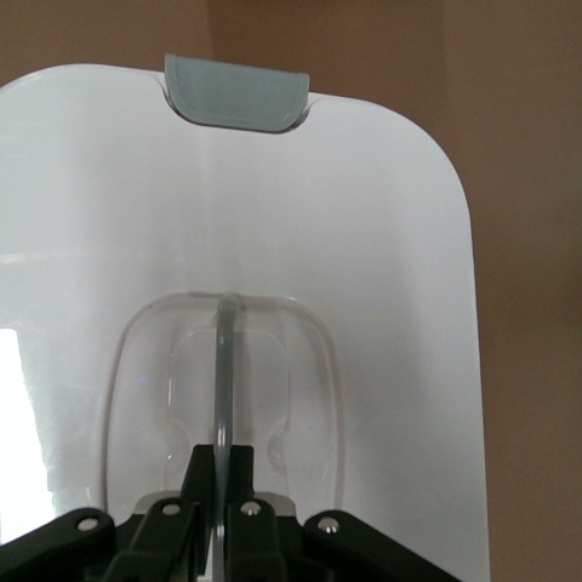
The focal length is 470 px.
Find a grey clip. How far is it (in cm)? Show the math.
Pixel: (214, 93)
Opposite edges: (168, 87), (305, 106)
Span in the image = √((305 - 168)² + (106 - 87)²) = 138 px
True span ≈ 6.0 cm
Distance from the camera = focal length × true span / span in the image = 470 × 6.0 / 138 = 20.4 cm
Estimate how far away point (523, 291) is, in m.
0.508
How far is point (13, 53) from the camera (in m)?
0.414
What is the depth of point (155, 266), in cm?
20.0
